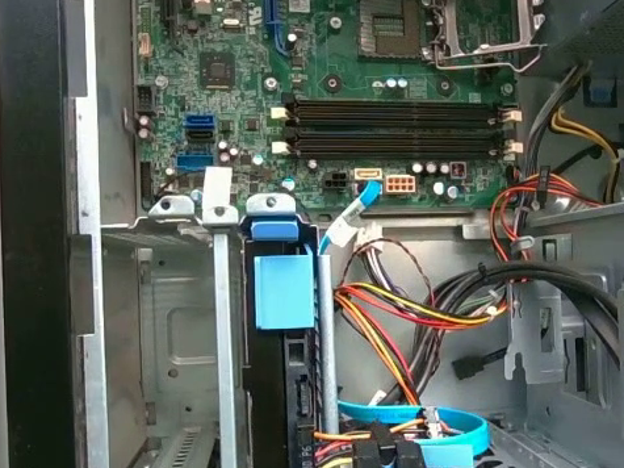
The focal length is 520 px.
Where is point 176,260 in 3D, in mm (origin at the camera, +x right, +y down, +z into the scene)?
(-84, 17, 331)

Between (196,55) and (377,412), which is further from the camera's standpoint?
(196,55)

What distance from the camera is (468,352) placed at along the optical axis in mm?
344

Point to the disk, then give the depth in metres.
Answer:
[284, 400], 0.187 metres

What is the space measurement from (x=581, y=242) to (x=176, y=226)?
0.691 feet

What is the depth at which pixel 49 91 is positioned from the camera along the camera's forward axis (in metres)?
0.17

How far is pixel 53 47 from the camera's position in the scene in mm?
166

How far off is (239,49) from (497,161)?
179 mm

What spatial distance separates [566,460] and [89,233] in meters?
0.27

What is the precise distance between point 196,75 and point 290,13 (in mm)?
71

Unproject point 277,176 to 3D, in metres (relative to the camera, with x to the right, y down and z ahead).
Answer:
(-0.020, -0.035, 0.325)

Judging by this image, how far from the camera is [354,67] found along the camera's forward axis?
335 mm

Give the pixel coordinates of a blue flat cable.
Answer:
[456, 434]

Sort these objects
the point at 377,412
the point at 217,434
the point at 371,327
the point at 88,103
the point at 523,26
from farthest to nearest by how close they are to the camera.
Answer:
the point at 523,26
the point at 217,434
the point at 371,327
the point at 377,412
the point at 88,103

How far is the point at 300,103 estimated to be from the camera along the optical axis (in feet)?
1.06

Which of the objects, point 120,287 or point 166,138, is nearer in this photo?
point 120,287

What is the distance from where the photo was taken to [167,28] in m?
0.33

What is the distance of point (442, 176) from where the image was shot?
1.093 feet

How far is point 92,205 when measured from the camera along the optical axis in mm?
171
